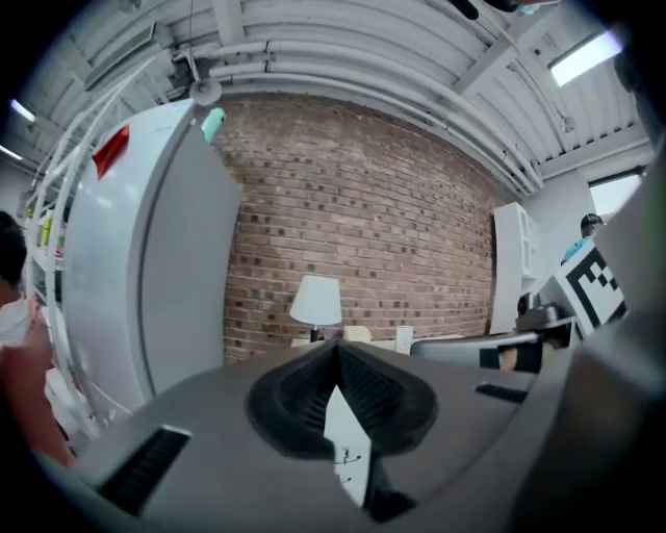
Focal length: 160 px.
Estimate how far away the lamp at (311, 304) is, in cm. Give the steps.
Physical size ≈ 18.6 cm
Edge pixels: (295, 298), (341, 316)
Apparent size = √((341 - 295)² + (316 - 298)²) = 49 px
Distance = focal length × physical size / apparent size = 160 × 18.6 / 49 = 60.7 cm
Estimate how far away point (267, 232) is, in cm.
79.2
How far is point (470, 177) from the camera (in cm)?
122.3
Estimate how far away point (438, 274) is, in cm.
102.4
